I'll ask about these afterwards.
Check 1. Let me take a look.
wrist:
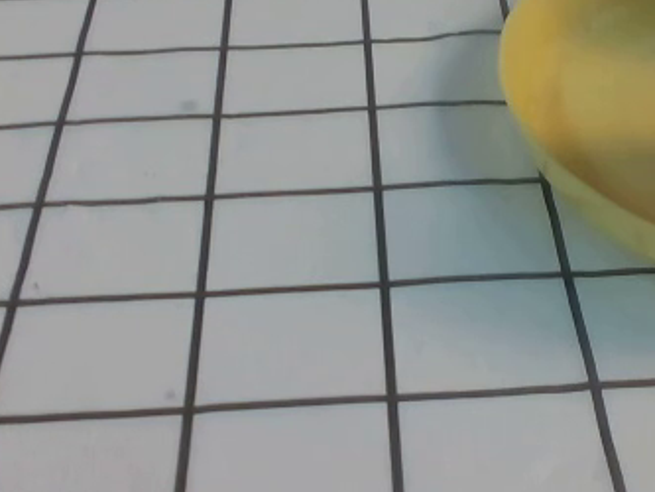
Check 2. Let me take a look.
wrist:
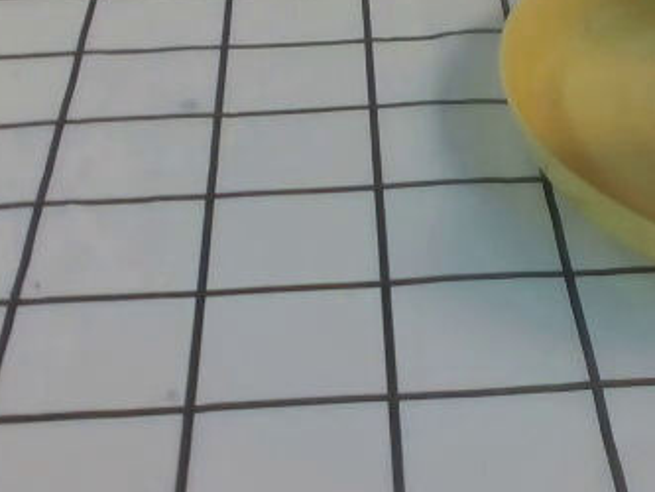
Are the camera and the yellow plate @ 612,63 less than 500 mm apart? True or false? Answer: True.
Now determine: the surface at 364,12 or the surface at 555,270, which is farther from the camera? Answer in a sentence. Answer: Ranking the surface at 364,12 and the surface at 555,270 by depth, the farther comes out as the surface at 364,12.
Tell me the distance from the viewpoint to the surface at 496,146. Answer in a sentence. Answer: In camera coordinates, the surface at 496,146 has a depth of 337 mm.
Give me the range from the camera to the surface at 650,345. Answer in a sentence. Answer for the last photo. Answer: As far as I can tell, the surface at 650,345 is 277 mm from the camera.
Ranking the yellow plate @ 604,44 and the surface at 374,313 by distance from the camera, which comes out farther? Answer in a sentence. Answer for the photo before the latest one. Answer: From the camera's viewpoint, the farther of the yellow plate @ 604,44 and the surface at 374,313 is the yellow plate @ 604,44.
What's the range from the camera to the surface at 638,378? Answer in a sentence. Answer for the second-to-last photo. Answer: The estimated depth of the surface at 638,378 from the camera is 270 mm.
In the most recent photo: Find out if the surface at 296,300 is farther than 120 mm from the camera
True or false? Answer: True.
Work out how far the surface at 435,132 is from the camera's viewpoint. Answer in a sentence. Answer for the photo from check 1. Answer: The picture puts the surface at 435,132 at a depth of 345 mm.
